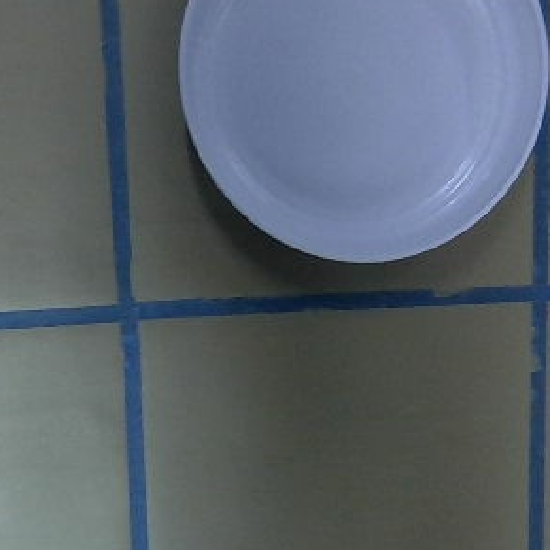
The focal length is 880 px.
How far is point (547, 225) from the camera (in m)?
0.512
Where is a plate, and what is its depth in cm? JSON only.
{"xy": [365, 70], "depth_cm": 48.5}
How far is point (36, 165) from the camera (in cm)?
47.9
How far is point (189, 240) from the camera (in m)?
0.493
